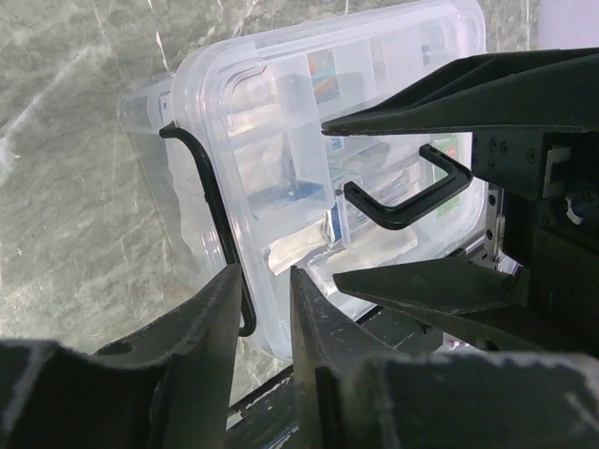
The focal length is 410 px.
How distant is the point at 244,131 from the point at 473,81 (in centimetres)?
10.0

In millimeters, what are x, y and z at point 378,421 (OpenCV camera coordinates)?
(7, 18, 36)

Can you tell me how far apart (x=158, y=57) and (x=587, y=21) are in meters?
0.650

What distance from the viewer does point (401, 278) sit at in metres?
0.216

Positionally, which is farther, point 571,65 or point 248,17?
point 248,17

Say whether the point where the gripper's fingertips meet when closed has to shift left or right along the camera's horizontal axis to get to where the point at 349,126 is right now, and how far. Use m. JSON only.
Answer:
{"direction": "right", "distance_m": 0.035}

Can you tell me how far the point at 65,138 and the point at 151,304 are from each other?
0.430ft

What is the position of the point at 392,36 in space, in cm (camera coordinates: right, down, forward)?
(5.1, -10.3, 22.3)

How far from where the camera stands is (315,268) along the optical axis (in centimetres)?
24.4

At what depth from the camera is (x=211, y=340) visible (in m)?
0.092

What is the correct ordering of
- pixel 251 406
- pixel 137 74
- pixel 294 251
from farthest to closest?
pixel 251 406 > pixel 137 74 > pixel 294 251

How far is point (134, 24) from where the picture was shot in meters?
0.257

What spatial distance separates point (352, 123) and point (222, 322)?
110 millimetres

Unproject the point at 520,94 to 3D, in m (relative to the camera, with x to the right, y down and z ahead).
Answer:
(0.075, -0.044, 0.140)

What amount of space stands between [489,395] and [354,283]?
0.185 m

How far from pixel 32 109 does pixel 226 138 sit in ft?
0.468

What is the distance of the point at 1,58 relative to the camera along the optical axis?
8.49 inches

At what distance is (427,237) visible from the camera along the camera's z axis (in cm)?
29.5

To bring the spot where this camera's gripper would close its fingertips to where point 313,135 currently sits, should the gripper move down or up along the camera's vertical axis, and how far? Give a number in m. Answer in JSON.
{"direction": "up", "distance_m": 0.063}

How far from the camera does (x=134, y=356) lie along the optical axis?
0.066 meters

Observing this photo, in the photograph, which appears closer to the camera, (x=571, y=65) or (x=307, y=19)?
(x=571, y=65)

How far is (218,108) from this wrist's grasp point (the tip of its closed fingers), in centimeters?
7.1

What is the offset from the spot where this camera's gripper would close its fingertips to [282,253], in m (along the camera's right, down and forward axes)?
(0.003, -0.002, 0.081)

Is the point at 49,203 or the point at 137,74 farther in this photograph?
the point at 137,74

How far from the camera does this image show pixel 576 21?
2.041ft

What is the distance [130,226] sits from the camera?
0.279 m

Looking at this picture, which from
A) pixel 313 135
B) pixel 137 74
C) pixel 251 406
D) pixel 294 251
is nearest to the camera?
pixel 313 135
